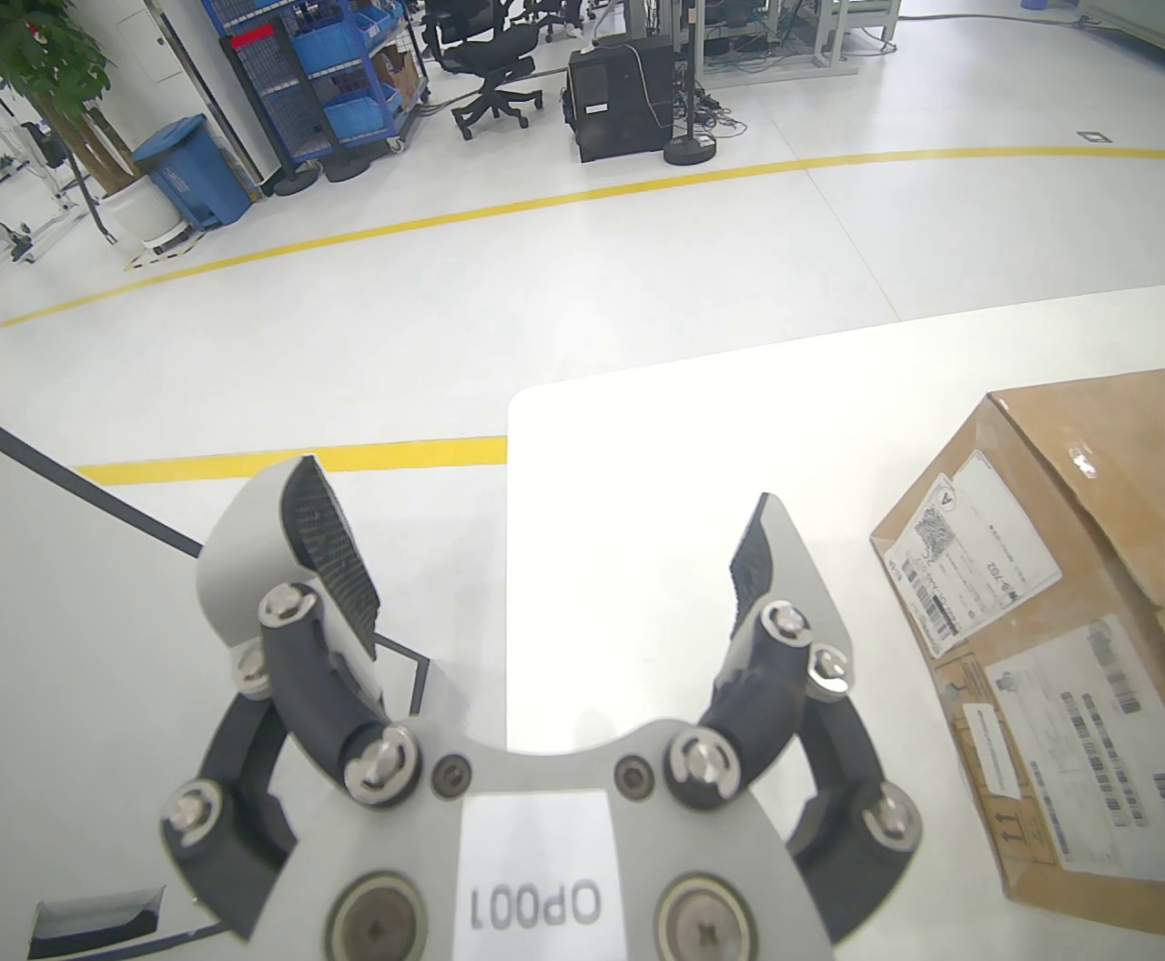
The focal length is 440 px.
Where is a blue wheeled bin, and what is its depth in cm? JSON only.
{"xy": [179, 158], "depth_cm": 224.4}
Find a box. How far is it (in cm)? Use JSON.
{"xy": [1021, 555], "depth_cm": 19.8}
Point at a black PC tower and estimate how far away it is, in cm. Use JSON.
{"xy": [608, 78], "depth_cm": 192.4}
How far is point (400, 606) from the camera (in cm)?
102.1
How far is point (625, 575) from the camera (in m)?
0.359
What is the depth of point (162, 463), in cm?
145.8
